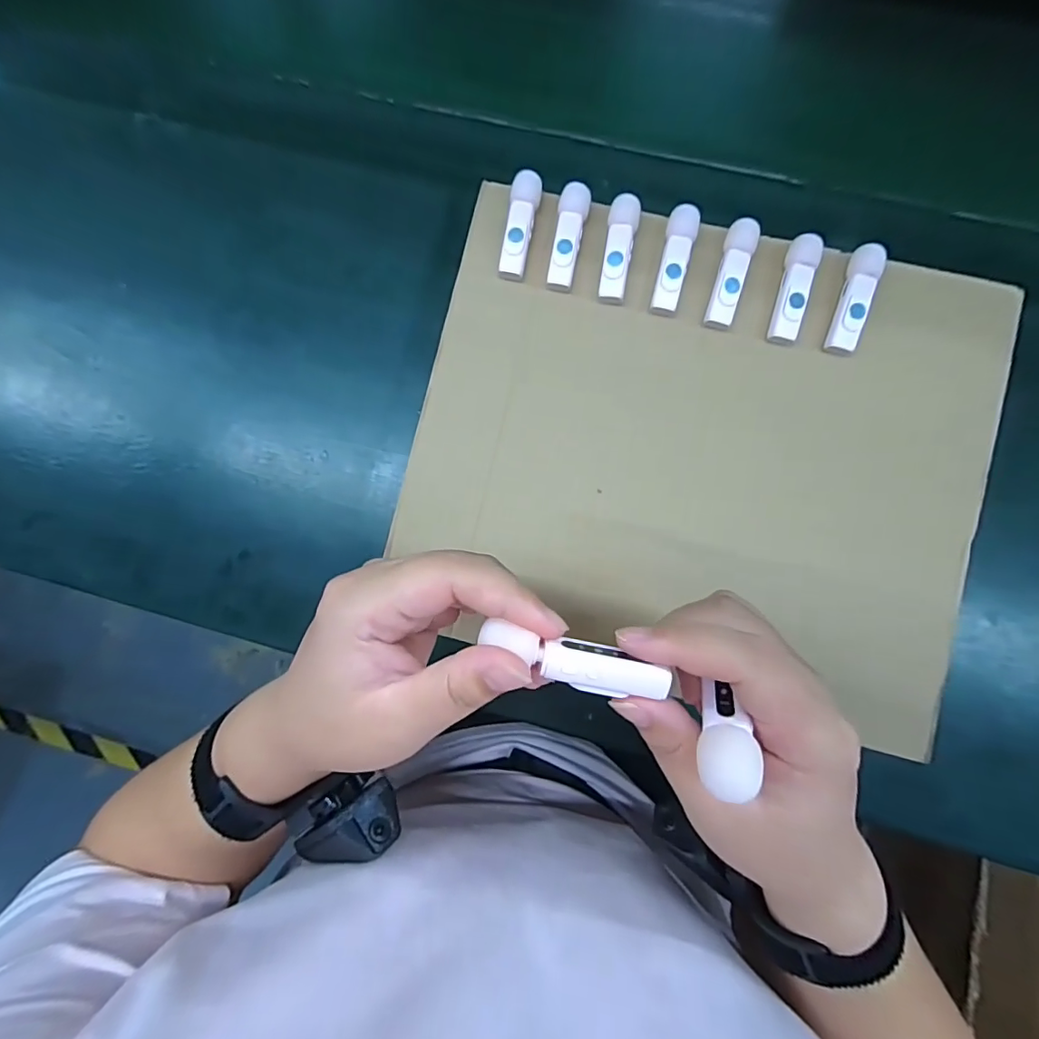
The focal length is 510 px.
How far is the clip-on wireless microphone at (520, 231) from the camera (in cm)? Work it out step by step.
Opposite edges: (529, 169), (512, 279)
Actual size across the line of sight: about 7.1 cm
Size in pixels = sqrt((529 - 512)^2 + (279 - 169)^2) = 111 px
Depth = focal length * actual size / size in pixels = 510 * 7.1 / 111 = 32.6 cm
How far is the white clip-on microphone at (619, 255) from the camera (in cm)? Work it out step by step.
Opposite edges: (629, 193), (607, 302)
Actual size across the line of sight: about 7.0 cm
Size in pixels = sqrt((629 - 607)^2 + (302 - 193)^2) = 111 px
Depth = focal length * actual size / size in pixels = 510 * 7.0 / 111 = 32.2 cm
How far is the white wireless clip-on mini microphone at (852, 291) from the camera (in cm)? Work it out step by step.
Opposite edges: (874, 243), (835, 353)
Actual size across the line of sight: about 7.1 cm
Size in pixels = sqrt((874 - 835)^2 + (353 - 243)^2) = 117 px
Depth = focal length * actual size / size in pixels = 510 * 7.1 / 117 = 30.9 cm
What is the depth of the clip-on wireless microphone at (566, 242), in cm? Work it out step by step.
Opposite edges: (579, 182), (555, 289)
Actual size across the line of sight: about 7.0 cm
Size in pixels = sqrt((579 - 555)^2 + (289 - 182)^2) = 110 px
Depth = focal length * actual size / size in pixels = 510 * 7.0 / 110 = 32.5 cm
